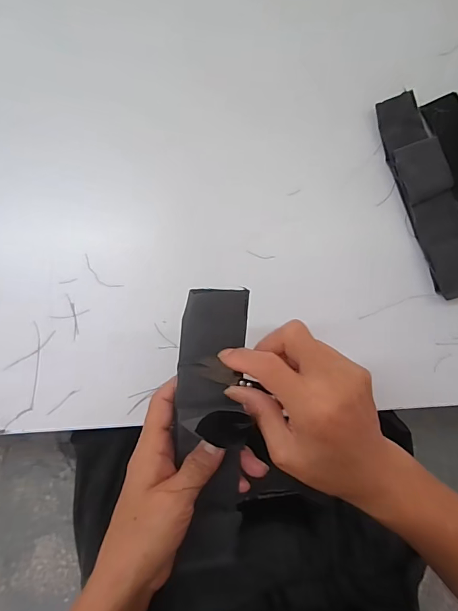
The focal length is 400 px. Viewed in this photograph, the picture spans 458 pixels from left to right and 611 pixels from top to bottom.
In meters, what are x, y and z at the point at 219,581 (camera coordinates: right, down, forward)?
(-0.007, 0.217, 0.314)

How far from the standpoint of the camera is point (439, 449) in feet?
3.700

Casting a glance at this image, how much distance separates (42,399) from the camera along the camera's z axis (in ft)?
1.202

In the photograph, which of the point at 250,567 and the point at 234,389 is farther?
the point at 250,567

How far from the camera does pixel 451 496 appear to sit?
0.265 metres

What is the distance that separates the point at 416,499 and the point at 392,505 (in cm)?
1.6

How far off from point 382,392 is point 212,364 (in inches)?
7.61

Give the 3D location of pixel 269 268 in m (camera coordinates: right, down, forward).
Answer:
(0.039, -0.034, 0.377)

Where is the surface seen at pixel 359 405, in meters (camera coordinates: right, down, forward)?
(0.079, 0.060, 0.236)

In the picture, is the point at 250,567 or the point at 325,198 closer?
the point at 250,567

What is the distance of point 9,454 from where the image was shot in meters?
1.165

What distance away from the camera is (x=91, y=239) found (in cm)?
37.2

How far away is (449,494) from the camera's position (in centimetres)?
26.7

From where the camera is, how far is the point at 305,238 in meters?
0.375

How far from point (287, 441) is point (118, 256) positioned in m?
0.228

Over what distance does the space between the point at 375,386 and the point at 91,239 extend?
11.66 inches

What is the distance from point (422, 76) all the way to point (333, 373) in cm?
33.4

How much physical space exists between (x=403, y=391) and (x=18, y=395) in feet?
1.160

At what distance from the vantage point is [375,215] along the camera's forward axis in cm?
37.7

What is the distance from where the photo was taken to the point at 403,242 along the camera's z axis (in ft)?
1.238

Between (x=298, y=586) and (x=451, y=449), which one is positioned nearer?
(x=298, y=586)

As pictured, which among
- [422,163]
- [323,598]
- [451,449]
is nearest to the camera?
[323,598]

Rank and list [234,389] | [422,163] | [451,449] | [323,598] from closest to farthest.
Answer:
[234,389] → [323,598] → [422,163] → [451,449]
